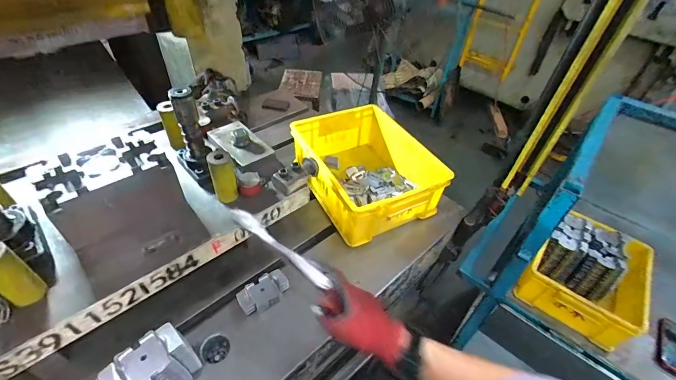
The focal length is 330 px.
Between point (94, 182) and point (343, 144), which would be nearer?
point (94, 182)

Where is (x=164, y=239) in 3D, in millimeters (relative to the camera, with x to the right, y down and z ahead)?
(-296, 84, 559)

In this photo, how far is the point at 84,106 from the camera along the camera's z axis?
3.791 feet

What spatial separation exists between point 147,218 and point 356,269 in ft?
1.570

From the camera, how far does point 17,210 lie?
517 mm

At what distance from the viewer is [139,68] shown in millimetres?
1534

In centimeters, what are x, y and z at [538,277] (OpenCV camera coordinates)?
(53.4, 23.4, 87.5)

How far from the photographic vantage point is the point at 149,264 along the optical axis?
0.521 m

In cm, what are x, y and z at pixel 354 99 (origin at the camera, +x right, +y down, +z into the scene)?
(12.0, -65.5, 237.3)

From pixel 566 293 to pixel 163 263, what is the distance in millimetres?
927

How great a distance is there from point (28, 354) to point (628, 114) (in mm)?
1502

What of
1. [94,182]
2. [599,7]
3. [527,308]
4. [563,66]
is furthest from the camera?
[527,308]

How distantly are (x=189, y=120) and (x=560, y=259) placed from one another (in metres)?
1.053

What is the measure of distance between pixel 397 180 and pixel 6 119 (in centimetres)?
121.1

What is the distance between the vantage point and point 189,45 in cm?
94.3

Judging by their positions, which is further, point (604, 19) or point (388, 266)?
point (388, 266)

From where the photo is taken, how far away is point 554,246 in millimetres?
972

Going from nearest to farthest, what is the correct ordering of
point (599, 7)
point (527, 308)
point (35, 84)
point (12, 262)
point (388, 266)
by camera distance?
1. point (12, 262)
2. point (599, 7)
3. point (388, 266)
4. point (527, 308)
5. point (35, 84)

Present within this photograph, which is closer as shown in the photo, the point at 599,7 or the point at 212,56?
the point at 599,7

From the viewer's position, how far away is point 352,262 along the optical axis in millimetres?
813

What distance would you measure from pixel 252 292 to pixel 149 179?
0.268 meters

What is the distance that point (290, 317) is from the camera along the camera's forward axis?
1.962 ft

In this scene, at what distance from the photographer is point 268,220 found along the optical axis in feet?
2.081
